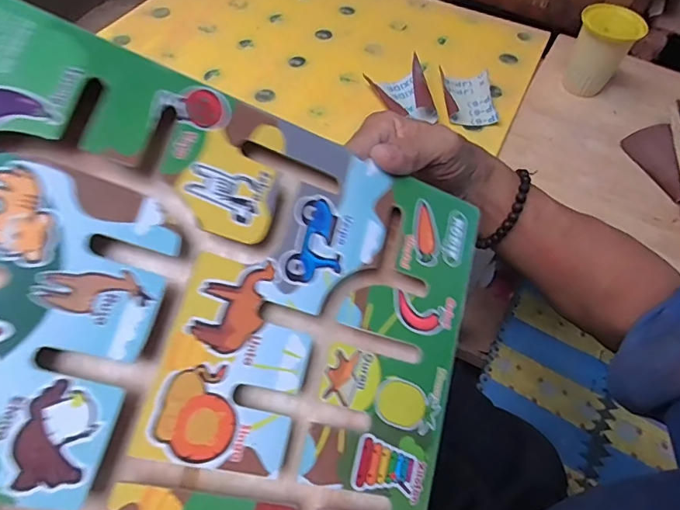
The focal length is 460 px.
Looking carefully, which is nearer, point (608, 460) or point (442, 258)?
point (442, 258)

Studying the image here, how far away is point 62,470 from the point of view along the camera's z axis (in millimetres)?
203

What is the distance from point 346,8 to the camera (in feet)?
2.458

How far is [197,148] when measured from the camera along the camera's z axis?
0.801 feet

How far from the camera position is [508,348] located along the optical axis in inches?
32.00

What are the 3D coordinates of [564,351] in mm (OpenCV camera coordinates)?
(391, 166, 791)

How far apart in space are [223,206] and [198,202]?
0.042ft

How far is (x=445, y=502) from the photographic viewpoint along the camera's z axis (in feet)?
1.507

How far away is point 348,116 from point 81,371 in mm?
457

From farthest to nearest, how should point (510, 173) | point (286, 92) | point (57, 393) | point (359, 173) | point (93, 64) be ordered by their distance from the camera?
point (286, 92) > point (510, 173) > point (359, 173) > point (93, 64) > point (57, 393)

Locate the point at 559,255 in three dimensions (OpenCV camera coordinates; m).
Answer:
(0.181, 0.000, 0.373)

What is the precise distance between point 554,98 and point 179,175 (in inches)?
22.71

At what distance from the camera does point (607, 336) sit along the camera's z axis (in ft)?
1.328

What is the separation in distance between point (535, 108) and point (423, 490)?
0.536 metres

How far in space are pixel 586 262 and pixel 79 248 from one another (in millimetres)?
358

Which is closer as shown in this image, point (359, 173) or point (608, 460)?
point (359, 173)

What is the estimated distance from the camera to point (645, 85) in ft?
2.197

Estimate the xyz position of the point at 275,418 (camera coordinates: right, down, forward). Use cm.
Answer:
(-3.2, 8.4, 24.0)

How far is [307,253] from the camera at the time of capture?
0.850 feet

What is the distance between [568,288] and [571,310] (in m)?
0.028

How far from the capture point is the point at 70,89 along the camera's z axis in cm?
22.4

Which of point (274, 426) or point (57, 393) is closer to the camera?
point (57, 393)

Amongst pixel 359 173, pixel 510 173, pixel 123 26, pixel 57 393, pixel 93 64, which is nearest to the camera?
pixel 57 393
